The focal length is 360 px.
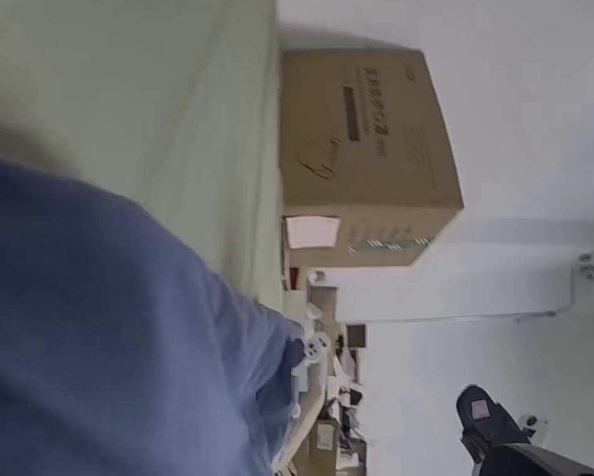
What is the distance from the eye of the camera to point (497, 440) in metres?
0.288

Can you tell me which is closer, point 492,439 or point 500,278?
point 492,439

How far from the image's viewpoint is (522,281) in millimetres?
3298

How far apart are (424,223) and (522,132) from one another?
0.948 meters

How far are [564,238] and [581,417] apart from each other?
7.695ft

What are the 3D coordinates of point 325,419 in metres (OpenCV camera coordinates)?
(0.148, 0.897, 1.614)

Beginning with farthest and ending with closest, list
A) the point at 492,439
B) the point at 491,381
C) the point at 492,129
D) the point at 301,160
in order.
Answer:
the point at 491,381, the point at 492,129, the point at 301,160, the point at 492,439

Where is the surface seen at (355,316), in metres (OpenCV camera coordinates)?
(0.547, 0.717, 3.200)

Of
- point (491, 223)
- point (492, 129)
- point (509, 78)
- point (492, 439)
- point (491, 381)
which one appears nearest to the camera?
point (492, 439)

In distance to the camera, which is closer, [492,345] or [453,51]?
[453,51]

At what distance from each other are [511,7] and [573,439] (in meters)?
4.382

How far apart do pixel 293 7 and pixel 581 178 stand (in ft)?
6.254

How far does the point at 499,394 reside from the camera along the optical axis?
10.190ft

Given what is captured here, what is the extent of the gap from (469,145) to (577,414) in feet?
12.096

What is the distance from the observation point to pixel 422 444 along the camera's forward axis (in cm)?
294.3

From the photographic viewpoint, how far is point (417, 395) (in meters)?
3.117

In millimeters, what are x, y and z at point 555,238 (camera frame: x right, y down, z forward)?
(2131, -65, 2462)

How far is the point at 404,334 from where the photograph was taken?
3333mm

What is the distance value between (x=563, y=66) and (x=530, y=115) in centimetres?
31.8

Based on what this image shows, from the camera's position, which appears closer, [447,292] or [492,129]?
[492,129]

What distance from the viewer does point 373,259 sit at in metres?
1.272

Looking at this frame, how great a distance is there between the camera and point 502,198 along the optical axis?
2.026m

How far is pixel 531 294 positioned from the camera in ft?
10.684
